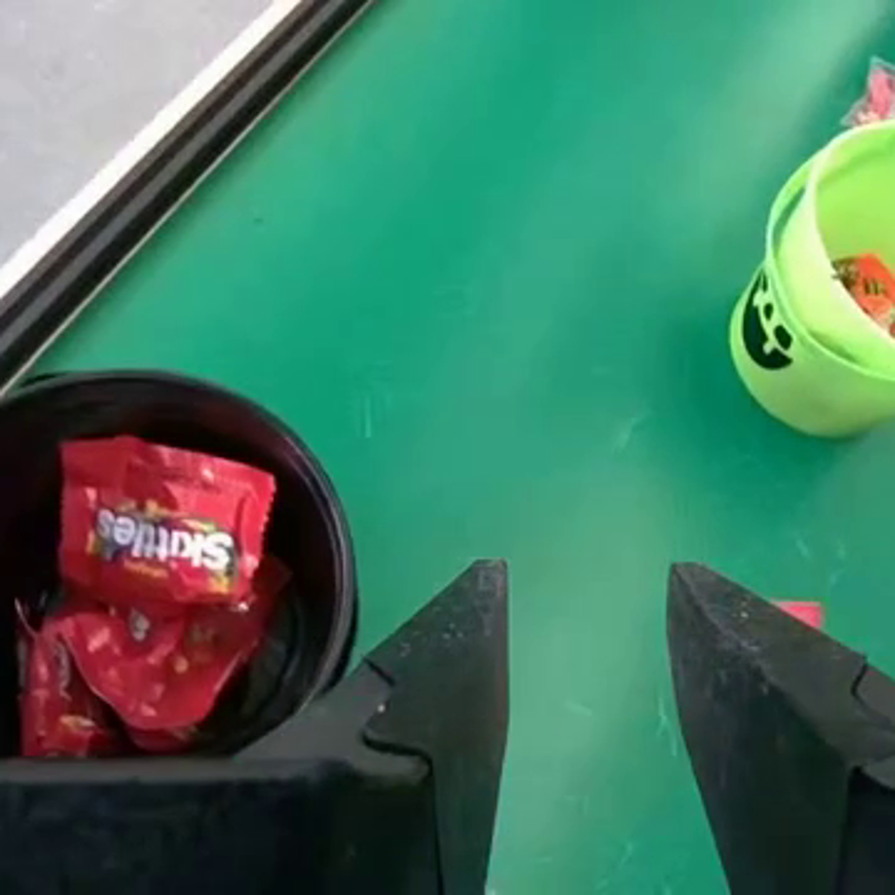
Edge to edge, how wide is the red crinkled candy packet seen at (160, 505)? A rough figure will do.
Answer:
about 3 inches
